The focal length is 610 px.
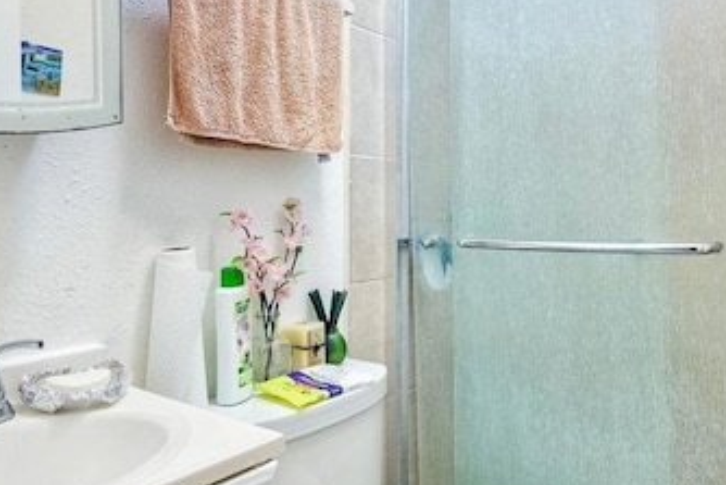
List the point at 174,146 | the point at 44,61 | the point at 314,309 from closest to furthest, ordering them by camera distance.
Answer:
1. the point at 44,61
2. the point at 174,146
3. the point at 314,309

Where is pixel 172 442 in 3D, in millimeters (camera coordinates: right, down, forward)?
(-216, 230, 745)

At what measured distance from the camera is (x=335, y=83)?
125 centimetres

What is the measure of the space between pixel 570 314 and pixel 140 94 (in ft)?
2.91

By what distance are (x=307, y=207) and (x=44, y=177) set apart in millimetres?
506

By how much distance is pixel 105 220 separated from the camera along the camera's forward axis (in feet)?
3.31

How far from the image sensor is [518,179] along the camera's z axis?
4.05 feet

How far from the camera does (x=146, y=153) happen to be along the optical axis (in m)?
1.05

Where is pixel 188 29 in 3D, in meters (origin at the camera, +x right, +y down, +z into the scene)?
(-0.28, -0.35, 1.00)

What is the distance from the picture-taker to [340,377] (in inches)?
45.7

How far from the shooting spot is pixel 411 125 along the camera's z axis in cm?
147

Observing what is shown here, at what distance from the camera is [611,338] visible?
1123 mm

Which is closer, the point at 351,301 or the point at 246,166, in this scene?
the point at 246,166

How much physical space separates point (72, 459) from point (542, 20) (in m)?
1.08

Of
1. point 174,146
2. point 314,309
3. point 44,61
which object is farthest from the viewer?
point 314,309

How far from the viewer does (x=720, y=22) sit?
0.94 meters

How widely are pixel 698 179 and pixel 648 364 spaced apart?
1.14 ft

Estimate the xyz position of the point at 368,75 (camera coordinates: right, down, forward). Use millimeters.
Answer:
(19, -401, 1435)

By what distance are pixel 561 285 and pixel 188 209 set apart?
72 cm

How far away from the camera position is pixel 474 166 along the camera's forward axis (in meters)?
1.31

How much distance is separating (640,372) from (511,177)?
0.45 m

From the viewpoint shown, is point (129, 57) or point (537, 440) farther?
point (537, 440)
